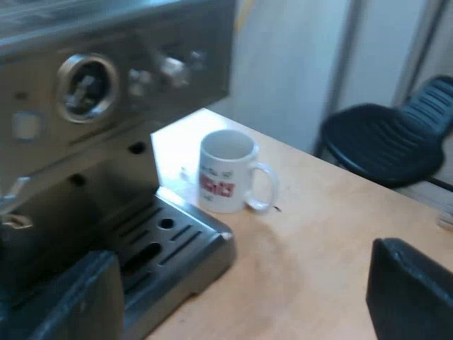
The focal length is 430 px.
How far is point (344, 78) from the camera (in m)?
1.239
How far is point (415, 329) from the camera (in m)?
0.095
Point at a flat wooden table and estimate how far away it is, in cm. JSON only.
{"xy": [318, 234], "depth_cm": 58.8}
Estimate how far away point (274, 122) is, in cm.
149.0
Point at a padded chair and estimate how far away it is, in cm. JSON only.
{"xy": [389, 134], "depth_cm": 115.1}
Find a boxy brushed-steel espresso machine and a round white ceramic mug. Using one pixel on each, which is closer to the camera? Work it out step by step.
Boxy brushed-steel espresso machine: at (106, 78), depth ≈ 27.9 cm
Round white ceramic mug: at (226, 170), depth ≈ 55.5 cm
Comparison: 27.9 < 55.5
Closer: boxy brushed-steel espresso machine
